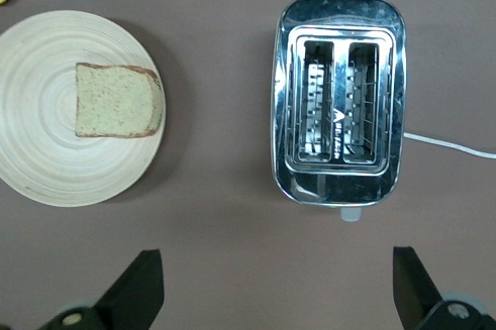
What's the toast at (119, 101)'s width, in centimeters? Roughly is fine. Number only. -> 14
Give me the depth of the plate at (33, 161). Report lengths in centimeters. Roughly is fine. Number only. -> 61
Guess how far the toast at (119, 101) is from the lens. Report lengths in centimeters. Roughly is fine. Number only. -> 59
